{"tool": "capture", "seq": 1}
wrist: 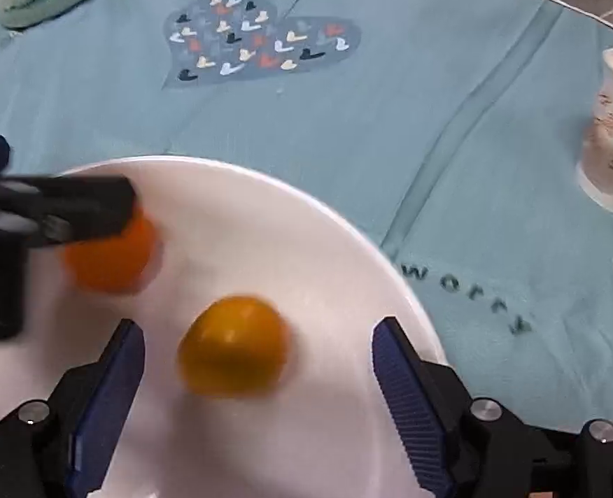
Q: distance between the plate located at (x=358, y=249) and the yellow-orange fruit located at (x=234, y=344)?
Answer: 60 millimeters.
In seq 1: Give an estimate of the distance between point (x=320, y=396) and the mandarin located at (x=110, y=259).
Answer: 102 millimeters.
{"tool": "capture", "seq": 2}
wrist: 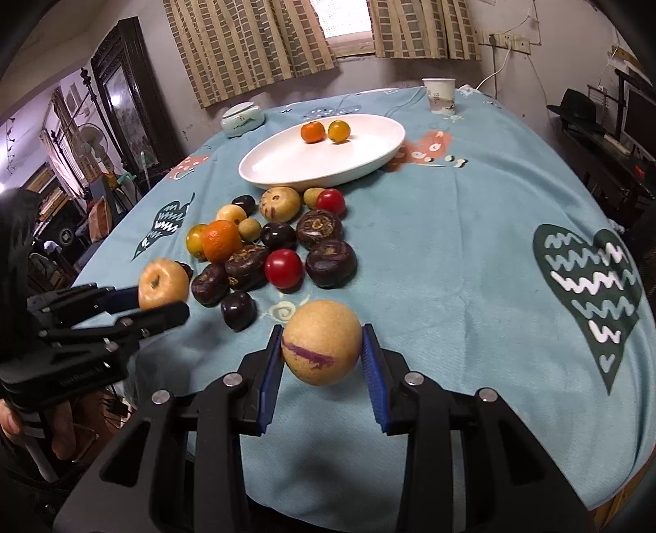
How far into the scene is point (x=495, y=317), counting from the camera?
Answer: 139 millimeters.
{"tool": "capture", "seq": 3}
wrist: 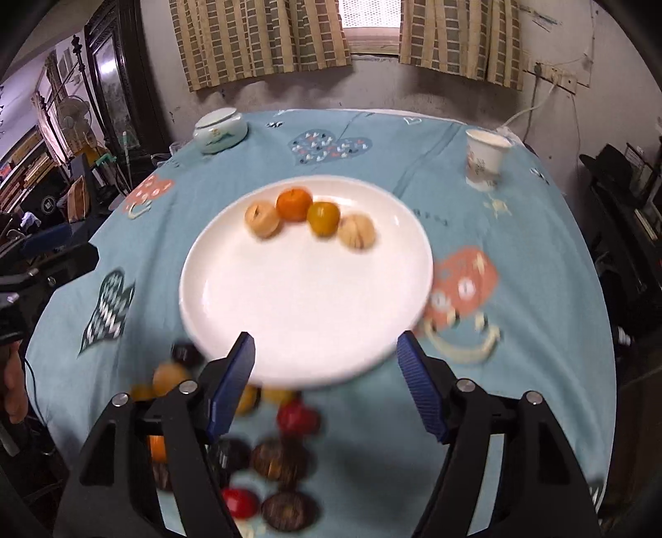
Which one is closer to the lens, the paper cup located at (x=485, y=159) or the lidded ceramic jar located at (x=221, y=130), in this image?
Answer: The paper cup.
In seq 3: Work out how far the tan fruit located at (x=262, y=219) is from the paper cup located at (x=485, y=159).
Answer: 314 millimeters.
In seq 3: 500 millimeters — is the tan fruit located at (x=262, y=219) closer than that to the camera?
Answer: Yes.
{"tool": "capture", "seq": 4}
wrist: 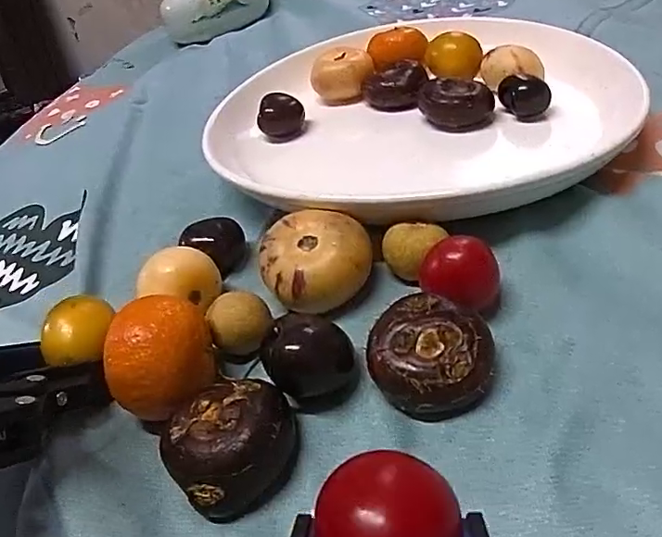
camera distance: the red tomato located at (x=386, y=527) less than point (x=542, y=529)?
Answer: Yes.
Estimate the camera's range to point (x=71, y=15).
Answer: 1550 millimeters.
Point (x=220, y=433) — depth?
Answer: 169 millimeters.
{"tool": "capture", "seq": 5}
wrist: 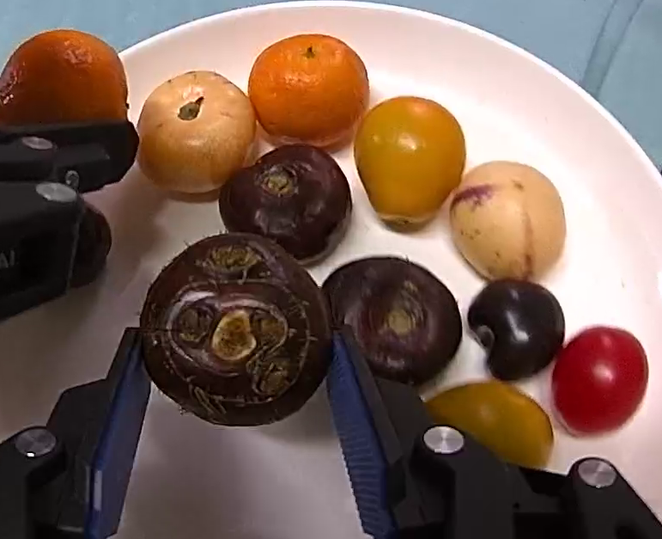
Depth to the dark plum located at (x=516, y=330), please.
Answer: 145 millimeters.
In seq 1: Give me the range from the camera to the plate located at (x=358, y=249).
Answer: 169 millimeters.
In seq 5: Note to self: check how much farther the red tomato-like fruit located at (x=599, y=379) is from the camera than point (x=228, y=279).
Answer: 22 millimeters.
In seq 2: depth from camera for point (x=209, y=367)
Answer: 169 millimeters.
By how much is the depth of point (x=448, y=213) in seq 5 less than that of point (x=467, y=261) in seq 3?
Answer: 54 millimeters.
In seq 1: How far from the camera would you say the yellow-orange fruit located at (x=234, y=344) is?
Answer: 152 millimeters.
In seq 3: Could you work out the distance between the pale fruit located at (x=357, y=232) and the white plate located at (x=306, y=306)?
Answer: 89 millimeters.
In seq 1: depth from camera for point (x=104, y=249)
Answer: 163 millimeters.
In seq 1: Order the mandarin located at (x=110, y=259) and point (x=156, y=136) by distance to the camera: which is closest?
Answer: The mandarin located at (x=110, y=259).
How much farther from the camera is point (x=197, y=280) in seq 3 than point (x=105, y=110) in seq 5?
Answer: 117 millimeters.
